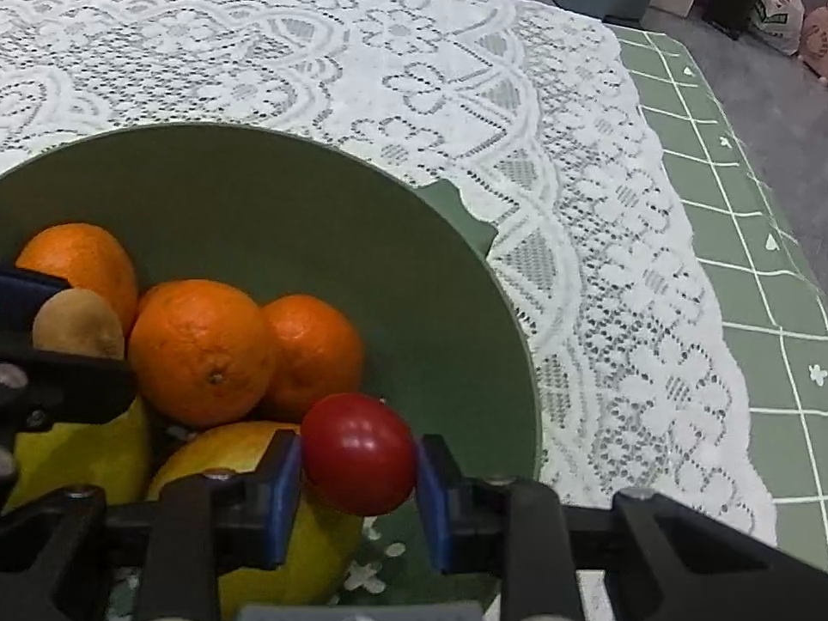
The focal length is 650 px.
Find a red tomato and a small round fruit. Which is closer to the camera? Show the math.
Red tomato: pixel (358, 445), depth ≈ 14.0 cm
Small round fruit: pixel (200, 348), depth ≈ 17.8 cm
Comparison: 14.0 < 17.8
Closer: red tomato
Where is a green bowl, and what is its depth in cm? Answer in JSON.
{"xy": [263, 212], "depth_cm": 22.9}
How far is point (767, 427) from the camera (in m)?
0.271
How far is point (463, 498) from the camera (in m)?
0.105
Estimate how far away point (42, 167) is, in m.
0.198
